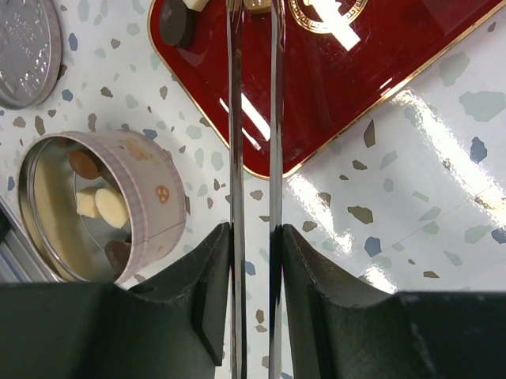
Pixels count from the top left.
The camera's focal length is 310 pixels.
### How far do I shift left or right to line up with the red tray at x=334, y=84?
Looks like 0.053 m right.

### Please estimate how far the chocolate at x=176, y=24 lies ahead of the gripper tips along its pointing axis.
Approx. 0.159 m.

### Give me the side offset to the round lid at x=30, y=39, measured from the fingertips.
0.232 m left or so.

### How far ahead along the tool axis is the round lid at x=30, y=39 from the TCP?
That'd be 0.240 m.

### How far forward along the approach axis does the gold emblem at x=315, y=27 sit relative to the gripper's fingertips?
Something like 0.139 m.

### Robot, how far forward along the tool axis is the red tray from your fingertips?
Close to 0.112 m.

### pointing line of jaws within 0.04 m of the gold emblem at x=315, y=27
no

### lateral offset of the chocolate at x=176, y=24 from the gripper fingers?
For the chocolate at x=176, y=24: 0.060 m left.

